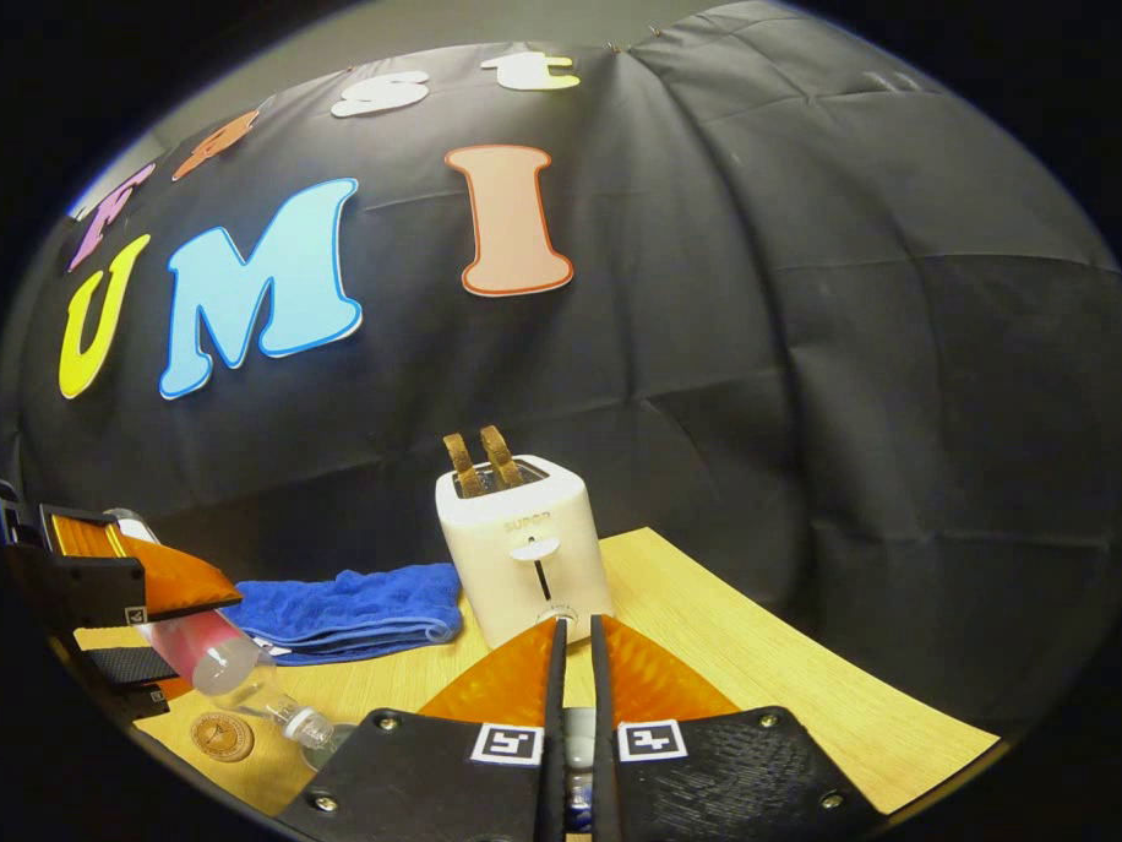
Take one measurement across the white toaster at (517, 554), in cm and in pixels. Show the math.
Actual span ≈ 11.7 cm
Edge pixels: (457, 568), (597, 536)
Span in the image = √((597 − 457)² + (568 − 536)²) = 144 px
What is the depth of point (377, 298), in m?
0.430
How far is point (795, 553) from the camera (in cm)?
48.3
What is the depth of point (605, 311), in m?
0.555
